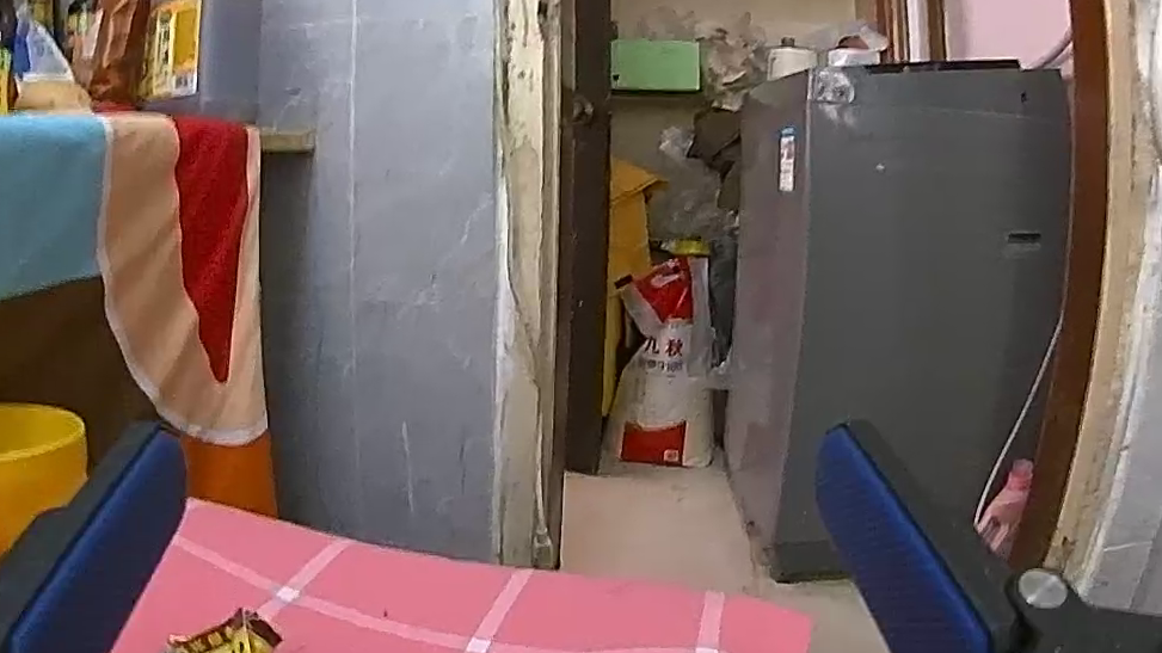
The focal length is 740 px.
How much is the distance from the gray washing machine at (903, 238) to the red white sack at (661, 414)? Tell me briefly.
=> It's about 30.2 in.
